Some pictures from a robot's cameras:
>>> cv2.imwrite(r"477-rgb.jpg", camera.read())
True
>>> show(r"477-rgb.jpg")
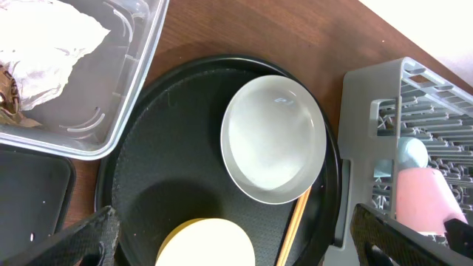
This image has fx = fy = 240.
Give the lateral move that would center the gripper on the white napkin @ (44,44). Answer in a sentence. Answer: Laterally, the white napkin @ (44,44) lies away from the gripper tips by 179 millimeters to the left.
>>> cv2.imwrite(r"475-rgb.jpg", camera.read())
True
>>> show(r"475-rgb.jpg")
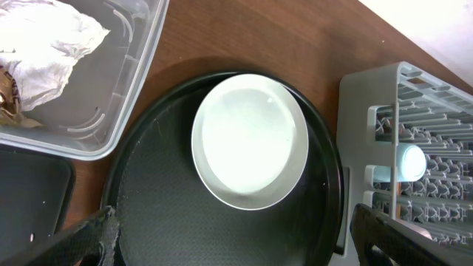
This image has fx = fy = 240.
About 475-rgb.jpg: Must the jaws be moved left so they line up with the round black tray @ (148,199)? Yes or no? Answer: yes
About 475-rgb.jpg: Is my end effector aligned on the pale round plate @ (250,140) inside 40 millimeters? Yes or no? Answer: no
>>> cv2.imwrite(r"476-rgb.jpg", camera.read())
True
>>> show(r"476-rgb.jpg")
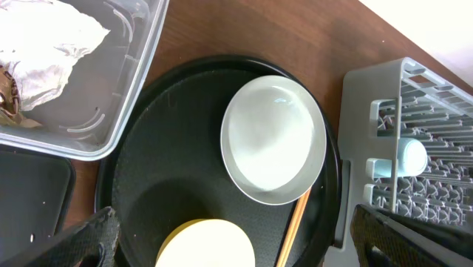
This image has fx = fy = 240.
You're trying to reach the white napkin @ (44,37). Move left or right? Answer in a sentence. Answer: To reach the white napkin @ (44,37), the hand has to go left.
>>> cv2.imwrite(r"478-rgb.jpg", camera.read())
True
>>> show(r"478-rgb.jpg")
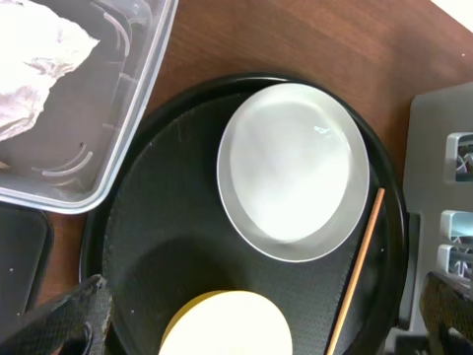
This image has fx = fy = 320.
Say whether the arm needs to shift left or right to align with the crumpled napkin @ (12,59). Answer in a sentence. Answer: The crumpled napkin @ (12,59) is positioned to the gripper's left.
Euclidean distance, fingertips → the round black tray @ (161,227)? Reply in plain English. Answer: Straight-line range from the fingertips to the round black tray @ (161,227): 218 millimeters.
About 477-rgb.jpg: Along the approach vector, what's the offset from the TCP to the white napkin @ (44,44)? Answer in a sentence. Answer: In the gripper's forward direction, the gap from the tips to the white napkin @ (44,44) measures 164 millimeters.
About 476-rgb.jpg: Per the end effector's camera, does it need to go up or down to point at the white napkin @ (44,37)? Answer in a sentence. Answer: Going by the hand-eye camera, the hand must shift toward the white napkin @ (44,37) up.
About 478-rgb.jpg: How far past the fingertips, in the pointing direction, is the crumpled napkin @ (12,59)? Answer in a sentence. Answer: Ignoring sideways offset, the crumpled napkin @ (12,59) is ahead of the fingertips along the gripper's pointing direction by 165 millimeters.
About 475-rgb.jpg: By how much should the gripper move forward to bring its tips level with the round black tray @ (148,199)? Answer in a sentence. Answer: Ignoring sideways offset, the round black tray @ (148,199) is ahead of the fingertips along the gripper's pointing direction by 149 millimeters.
